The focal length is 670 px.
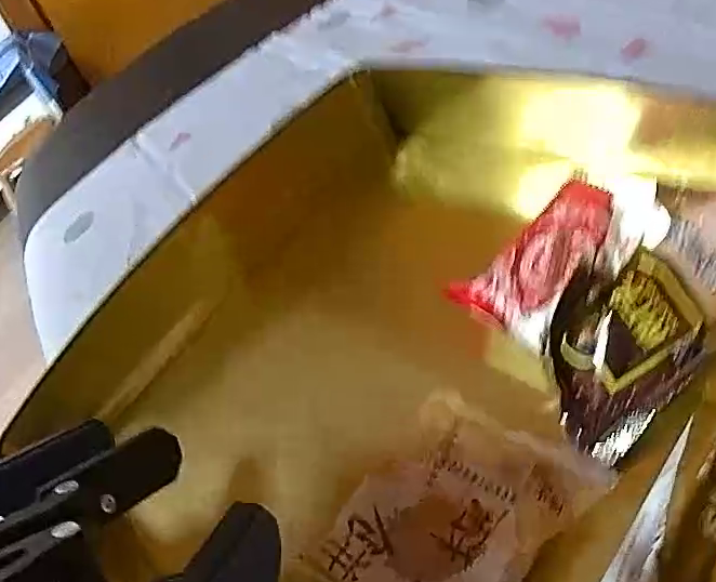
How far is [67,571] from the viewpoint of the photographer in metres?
0.125

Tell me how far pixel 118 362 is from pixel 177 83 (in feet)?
1.190

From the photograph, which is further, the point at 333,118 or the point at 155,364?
the point at 333,118

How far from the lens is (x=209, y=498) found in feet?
0.845

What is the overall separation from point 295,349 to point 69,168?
1.301ft

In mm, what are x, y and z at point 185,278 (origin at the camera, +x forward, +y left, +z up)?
(321, 85, 7)

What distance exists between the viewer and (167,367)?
31.9cm

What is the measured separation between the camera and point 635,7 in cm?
38.0

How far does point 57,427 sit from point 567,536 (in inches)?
9.03

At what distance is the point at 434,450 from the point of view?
0.685 ft

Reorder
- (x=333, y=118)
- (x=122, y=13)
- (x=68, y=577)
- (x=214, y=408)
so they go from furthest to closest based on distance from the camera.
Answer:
(x=122, y=13) → (x=333, y=118) → (x=214, y=408) → (x=68, y=577)

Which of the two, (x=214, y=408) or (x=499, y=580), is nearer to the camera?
(x=499, y=580)

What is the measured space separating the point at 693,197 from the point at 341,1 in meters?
0.439

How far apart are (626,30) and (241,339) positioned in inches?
11.24

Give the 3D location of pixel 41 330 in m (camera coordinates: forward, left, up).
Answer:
(0.417, 0.217, -0.023)

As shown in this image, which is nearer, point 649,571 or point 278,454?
point 649,571

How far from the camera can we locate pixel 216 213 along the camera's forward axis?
324 mm

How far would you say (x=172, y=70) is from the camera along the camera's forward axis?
0.621 meters

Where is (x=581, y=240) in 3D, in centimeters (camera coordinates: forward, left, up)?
(24.6, -8.5, 2.0)

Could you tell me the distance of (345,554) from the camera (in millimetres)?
188

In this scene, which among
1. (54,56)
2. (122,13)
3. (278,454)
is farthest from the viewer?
(122,13)

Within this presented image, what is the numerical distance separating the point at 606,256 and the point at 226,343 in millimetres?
177

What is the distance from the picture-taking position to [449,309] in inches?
10.69
